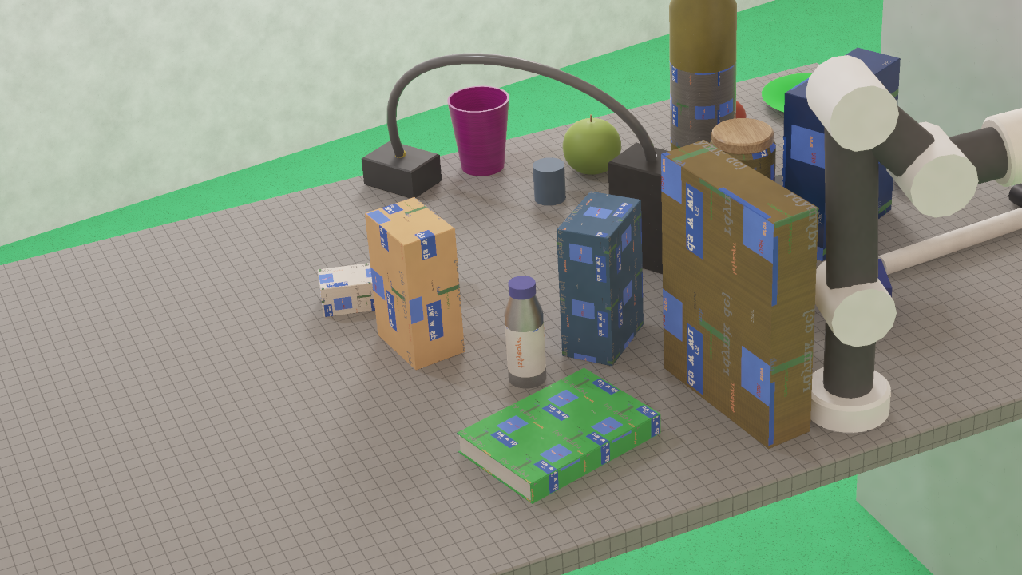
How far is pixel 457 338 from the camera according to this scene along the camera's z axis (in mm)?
2073

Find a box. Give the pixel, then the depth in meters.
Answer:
(415,282), 2.007 meters

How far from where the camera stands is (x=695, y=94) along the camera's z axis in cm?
236.6

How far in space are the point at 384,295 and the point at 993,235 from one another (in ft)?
2.510

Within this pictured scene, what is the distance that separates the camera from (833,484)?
10.759ft

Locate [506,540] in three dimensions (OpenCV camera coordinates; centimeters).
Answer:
(-0.4, 25.1, 178.8)

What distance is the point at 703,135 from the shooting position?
239.4 cm

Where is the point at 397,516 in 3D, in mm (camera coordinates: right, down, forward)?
(-116, 233, 1831)

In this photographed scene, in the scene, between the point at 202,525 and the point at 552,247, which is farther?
the point at 552,247

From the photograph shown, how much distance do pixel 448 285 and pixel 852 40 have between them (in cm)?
320.5

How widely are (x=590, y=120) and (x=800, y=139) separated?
0.360 metres

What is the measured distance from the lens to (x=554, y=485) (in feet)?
6.064

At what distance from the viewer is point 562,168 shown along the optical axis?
2370mm

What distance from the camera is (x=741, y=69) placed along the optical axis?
4866 mm

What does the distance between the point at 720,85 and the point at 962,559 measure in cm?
103.5

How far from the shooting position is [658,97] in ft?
15.571

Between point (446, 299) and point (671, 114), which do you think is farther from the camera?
point (671, 114)

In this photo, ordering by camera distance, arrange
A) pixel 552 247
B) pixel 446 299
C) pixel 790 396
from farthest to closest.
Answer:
pixel 552 247
pixel 446 299
pixel 790 396
